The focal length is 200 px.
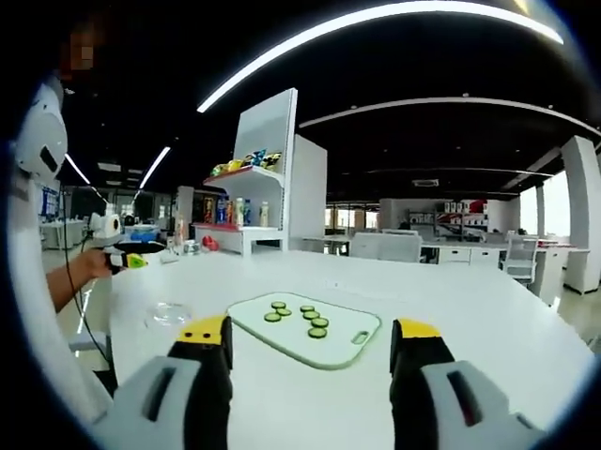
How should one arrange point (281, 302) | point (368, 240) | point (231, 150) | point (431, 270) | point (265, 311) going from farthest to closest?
1. point (231, 150)
2. point (368, 240)
3. point (431, 270)
4. point (281, 302)
5. point (265, 311)

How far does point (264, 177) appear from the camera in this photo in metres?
1.235

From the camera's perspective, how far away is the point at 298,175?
3.152m

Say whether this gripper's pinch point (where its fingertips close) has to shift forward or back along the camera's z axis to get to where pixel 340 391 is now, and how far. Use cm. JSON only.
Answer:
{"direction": "forward", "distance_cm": 4.0}

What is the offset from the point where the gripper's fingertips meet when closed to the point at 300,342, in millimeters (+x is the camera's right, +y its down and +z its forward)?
(-30, 129, 144)

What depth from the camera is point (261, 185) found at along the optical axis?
1.389 meters

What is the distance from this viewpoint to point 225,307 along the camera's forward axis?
0.385 m

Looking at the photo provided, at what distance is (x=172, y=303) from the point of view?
0.343m

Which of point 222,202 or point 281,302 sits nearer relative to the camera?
point 281,302

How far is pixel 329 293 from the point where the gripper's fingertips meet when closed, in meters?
0.417

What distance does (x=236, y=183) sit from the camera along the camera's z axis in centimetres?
141.2

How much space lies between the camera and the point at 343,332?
306 mm

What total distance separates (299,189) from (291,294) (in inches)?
109.15

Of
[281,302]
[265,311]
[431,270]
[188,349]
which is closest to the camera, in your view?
[188,349]

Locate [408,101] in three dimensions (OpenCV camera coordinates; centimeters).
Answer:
(131.6, -169.9, 209.5)

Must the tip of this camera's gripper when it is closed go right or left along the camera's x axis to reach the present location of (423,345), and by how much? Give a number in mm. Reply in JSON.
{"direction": "right", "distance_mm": 40}

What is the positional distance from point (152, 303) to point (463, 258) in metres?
2.573

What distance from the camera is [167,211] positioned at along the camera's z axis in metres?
5.185

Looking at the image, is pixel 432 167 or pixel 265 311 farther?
pixel 432 167

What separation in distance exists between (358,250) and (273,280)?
0.732 metres

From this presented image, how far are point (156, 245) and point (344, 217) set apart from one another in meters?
5.416

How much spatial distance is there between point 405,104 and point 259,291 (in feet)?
9.458

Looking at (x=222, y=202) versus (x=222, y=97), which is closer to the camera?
(x=222, y=202)

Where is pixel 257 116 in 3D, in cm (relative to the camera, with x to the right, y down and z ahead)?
(-50.6, -99.8, 157.1)

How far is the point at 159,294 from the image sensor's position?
36.5 centimetres

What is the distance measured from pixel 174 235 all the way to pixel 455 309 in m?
1.489

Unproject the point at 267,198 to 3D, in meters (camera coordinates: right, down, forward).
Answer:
(-0.331, -0.196, 1.400)
